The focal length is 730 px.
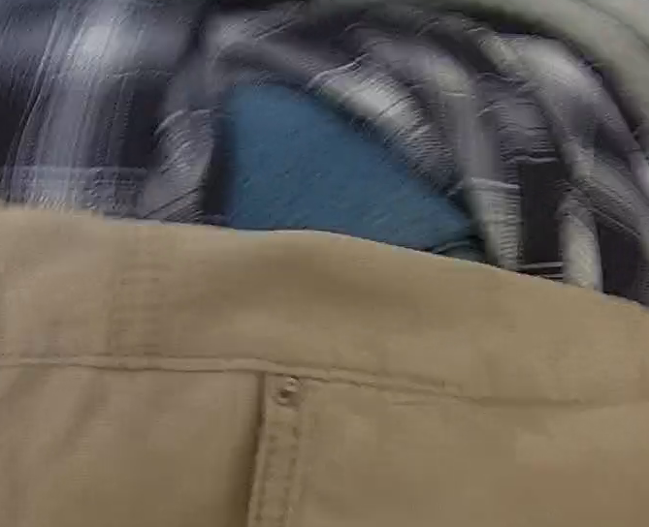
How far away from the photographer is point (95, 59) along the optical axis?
197 millimetres

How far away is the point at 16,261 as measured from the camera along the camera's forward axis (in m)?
0.146

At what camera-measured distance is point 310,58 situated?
0.230 metres

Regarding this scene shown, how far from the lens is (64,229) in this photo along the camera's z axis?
0.499 ft

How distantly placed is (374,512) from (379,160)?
105mm

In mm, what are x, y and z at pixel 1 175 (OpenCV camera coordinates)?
(-81, -25, 170)

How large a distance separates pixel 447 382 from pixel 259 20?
15.0cm

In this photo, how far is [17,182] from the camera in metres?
0.171

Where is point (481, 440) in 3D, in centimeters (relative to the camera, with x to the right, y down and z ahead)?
(3.6, 4.0, 15.9)

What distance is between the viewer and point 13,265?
0.146 metres

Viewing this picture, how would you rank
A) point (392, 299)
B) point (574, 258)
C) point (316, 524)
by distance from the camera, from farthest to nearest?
point (574, 258), point (392, 299), point (316, 524)

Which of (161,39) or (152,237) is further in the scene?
(161,39)

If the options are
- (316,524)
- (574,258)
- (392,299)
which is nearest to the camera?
(316,524)

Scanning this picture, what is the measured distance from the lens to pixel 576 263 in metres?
0.211

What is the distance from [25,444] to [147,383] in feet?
0.096

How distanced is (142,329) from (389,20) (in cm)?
16.0

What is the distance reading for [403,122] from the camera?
0.217 metres

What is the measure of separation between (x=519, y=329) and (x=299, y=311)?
0.055 metres

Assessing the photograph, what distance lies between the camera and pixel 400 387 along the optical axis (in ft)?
0.530

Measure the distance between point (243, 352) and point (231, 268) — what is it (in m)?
0.019

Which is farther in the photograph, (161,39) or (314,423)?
(161,39)

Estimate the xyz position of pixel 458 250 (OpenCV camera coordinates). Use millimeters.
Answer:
(38, -4, 205)
